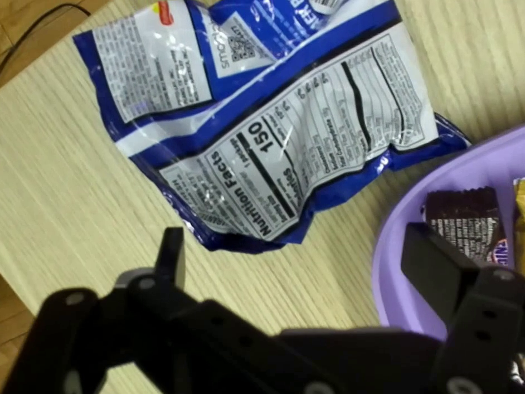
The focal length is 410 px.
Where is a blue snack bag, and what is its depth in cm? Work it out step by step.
Location: (269, 126)
Edges: (137, 166), (403, 24)
Span in the image = √((403 − 137)² + (166 − 24)²) = 302 px
Actual span ≈ 12.3 cm
Depth = focal length × actual span ÷ span in the image = 410 × 12.3 ÷ 302 = 16.7 cm
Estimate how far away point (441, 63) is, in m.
0.201
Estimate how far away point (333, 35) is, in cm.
15.8
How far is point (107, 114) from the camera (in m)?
0.160
